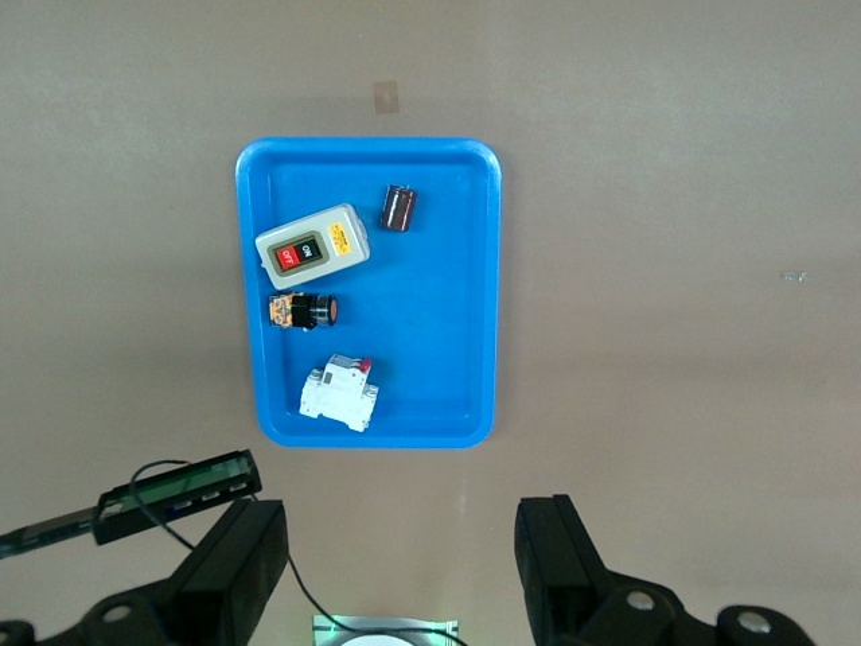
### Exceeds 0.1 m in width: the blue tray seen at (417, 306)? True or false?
True

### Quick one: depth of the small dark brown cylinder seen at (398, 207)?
0.525 m

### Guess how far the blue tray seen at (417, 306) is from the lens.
0.578 m

